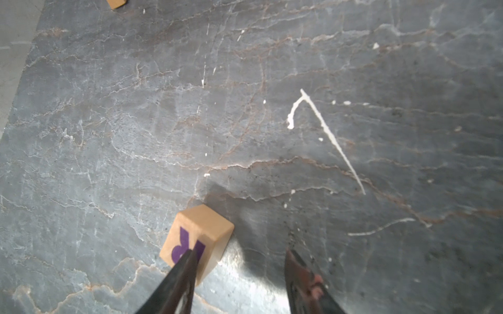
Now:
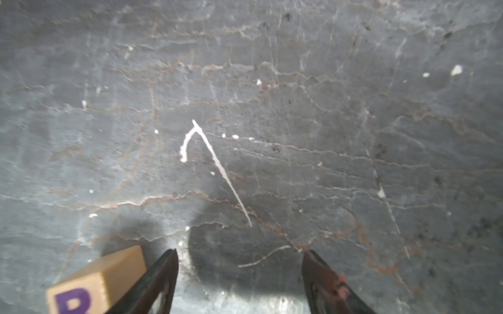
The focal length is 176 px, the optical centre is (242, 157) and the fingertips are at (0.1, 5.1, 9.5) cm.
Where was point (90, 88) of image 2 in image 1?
[208, 69]
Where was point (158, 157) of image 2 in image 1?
[266, 124]
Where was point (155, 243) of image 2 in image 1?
[260, 203]
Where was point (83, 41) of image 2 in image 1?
[204, 31]
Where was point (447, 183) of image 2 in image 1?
out of view
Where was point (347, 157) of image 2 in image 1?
[500, 120]
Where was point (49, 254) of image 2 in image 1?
[171, 204]
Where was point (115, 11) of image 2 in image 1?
[230, 2]
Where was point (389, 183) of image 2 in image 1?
out of view
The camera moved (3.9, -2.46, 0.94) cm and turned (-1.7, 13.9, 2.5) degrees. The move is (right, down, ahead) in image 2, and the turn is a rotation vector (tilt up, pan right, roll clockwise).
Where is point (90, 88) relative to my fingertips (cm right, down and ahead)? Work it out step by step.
Same point in image 1: (208, 69)
Lens distortion: small
Without the rotation = (208, 69) rotated by (1.7, -13.9, -2.5) degrees = (155, 57)
Disparity in x = 155 − 90 = 65 px
Pixels from centre = 155 − 242 = -87 px
Depth = (focal length × move right − pixels from centre × move ahead) ÷ disparity = (176 × 3.9 − (-87) × 0.94) ÷ 65 = (686.4 − (-81.78)) ÷ 65 = 768.18 ÷ 65 = 11.8 cm
Right of the camera ≈ -10.2 cm
Down from the camera ≈ -4.3 cm
Offset = (right, down, depth) − fingertips = (-10.2, -4.3, 11.8) − (0.1, 5.1, 9.5) = (-10.3, -9.4, 2.3) cm
Is that point where the fingertips would close? no
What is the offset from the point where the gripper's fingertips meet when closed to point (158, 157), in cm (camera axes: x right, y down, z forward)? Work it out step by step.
Same point in image 1: (266, 124)
Lens distortion: small
Without the rotation = (266, 124) rotated by (1.7, -13.9, -2.5) degrees = (222, 119)
Disparity in x = 222 − 158 = 64 px
Pixels from centre = 222 − 242 = -20 px
Depth = (focal length × move right − pixels from centre × move ahead) ÷ disparity = (176 × 3.9 − (-20) × 0.94) ÷ 64 = (686.4 − (-18.8)) ÷ 64 = 705.2 ÷ 64 = 11.0 cm
Right of the camera = (x − centre x) × depth ÷ focal length = (158 − 242) × 11.0 ÷ 176 = -5.2 cm
Down from the camera = (y − centre y) × depth ÷ focal length = (157 − 157) × 11.0 ÷ 176 = 0.0 cm
Offset = (right, down, depth) − fingertips = (-5.2, 0.0, 11.0) − (0.1, 5.1, 9.5) = (-5.3, -5.1, 1.5) cm
Is that point where the fingertips would close? no
